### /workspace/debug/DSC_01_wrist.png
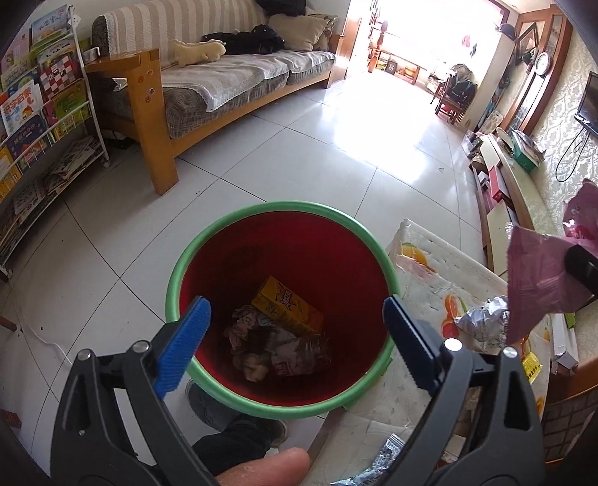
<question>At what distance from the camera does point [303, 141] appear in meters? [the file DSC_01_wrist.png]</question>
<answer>1.236</answer>
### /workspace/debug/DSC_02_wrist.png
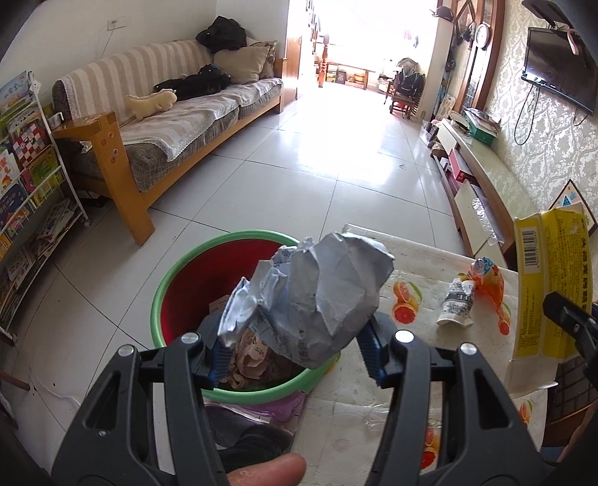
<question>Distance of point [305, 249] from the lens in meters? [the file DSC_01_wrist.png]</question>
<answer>0.334</answer>
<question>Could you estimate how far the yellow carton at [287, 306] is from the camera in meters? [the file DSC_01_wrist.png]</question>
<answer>0.378</answer>
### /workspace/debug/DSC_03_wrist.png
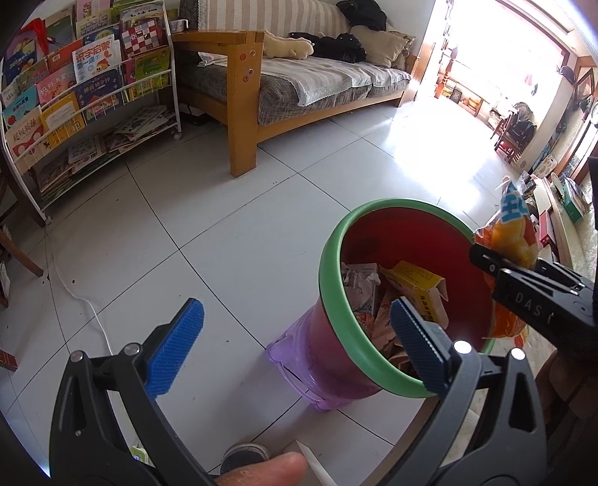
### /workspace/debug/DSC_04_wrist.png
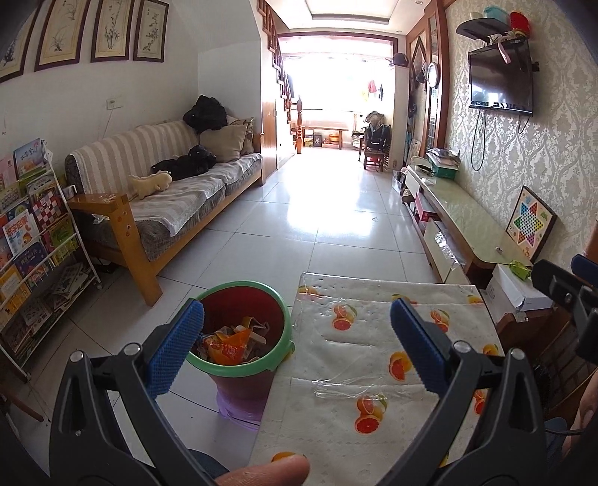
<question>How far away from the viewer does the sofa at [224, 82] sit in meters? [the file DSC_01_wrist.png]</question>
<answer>0.776</answer>
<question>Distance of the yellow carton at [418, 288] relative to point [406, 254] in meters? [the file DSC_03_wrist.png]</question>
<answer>0.105</answer>
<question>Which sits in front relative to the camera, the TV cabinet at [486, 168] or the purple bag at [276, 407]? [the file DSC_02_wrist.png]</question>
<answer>purple bag</answer>
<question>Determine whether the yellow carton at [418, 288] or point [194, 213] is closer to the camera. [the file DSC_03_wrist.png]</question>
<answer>yellow carton at [418, 288]</answer>
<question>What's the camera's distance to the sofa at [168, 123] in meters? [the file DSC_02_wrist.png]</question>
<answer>0.882</answer>
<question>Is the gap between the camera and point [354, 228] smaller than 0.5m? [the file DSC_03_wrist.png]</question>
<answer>Yes.</answer>
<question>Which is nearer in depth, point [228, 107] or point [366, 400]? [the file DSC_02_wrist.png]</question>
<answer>point [366, 400]</answer>
